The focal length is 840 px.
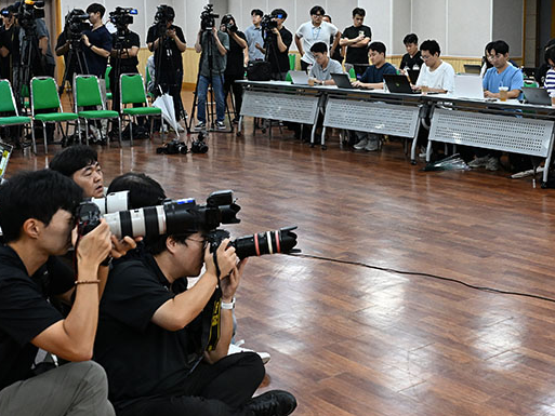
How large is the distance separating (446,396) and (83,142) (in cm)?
734

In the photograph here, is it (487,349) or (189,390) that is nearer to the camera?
(189,390)

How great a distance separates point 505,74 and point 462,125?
2.23 ft

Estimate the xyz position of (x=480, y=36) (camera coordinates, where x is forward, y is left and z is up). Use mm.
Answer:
(13638, -3408, 2880)

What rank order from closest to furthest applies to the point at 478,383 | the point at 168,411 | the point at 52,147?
the point at 168,411, the point at 478,383, the point at 52,147

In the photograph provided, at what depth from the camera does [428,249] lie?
17.8ft

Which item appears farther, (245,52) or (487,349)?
(245,52)

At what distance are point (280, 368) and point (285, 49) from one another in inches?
317

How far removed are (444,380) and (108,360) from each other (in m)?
1.38

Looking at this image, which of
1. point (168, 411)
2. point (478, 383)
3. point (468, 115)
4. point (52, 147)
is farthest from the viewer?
point (52, 147)

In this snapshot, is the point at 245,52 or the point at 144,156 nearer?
the point at 144,156

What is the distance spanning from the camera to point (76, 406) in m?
2.37

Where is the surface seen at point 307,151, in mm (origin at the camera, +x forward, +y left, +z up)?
(9671, -357, 651)

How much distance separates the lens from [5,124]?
956 centimetres

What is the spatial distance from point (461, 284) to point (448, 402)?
1.48 metres

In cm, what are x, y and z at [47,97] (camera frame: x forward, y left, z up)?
(991, 260, 128)

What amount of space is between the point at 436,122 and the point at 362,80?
5.03ft

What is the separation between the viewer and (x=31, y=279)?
93.4 inches

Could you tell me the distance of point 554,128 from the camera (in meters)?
7.25

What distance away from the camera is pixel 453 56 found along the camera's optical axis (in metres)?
14.2

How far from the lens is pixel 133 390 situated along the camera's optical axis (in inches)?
114

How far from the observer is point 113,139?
10718 mm

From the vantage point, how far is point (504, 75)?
813cm
